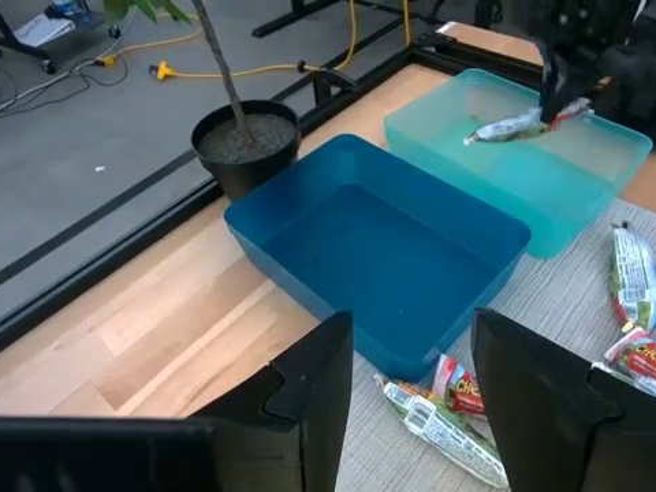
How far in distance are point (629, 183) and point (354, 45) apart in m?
2.45

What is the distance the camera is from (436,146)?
1.966 feet

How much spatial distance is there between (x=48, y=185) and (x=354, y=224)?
2.19 meters

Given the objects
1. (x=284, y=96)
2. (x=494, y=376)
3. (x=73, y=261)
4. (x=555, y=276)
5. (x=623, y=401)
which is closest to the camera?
(x=623, y=401)

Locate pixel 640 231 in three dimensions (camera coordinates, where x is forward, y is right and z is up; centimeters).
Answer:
(46.5, 34.7, 1.6)

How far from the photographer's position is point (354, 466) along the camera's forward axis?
34.7cm

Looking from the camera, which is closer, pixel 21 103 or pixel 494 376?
pixel 494 376

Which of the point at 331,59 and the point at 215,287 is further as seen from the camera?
the point at 331,59

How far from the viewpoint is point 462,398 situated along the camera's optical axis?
13.93 inches

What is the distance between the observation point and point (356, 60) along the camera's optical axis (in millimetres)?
2613

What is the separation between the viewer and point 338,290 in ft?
1.52

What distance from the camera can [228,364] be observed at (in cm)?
42.2

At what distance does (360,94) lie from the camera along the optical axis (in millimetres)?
695

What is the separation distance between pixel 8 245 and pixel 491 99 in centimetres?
208.9

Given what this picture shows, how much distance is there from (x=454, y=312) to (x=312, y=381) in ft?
1.26

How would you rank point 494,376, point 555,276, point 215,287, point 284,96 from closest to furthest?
point 494,376 < point 555,276 < point 215,287 < point 284,96

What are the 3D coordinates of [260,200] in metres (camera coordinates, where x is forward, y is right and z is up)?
(0.485, -0.072, 0.049)

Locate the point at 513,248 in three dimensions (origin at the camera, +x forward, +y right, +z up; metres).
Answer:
(0.424, 0.183, -0.002)

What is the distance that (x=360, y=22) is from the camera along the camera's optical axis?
2983mm

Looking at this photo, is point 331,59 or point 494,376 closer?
point 494,376

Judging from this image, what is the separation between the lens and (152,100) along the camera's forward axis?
2.64m

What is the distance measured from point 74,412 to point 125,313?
4.10 inches

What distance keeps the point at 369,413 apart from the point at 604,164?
41.6 centimetres
